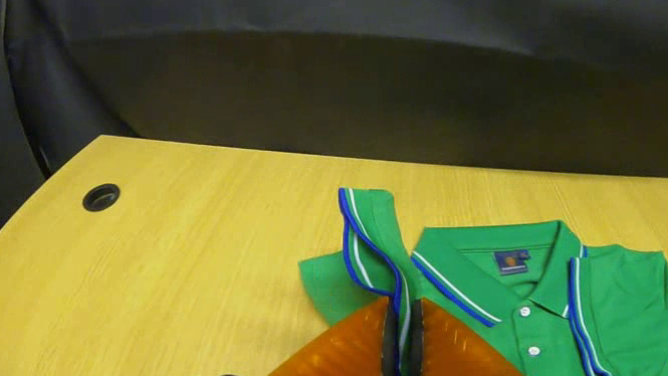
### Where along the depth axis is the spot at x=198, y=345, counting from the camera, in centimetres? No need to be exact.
Looks like 20 centimetres.

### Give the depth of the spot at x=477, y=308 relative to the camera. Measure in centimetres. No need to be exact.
About 20 centimetres from the camera.

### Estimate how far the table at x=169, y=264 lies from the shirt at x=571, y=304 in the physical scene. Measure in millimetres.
roughly 332 millimetres

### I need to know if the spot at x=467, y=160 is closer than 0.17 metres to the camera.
No

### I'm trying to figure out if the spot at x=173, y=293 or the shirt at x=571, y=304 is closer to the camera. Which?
The shirt at x=571, y=304 sits closer.

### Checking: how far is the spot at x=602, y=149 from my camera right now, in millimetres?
Roughly 300 millimetres from the viewpoint.

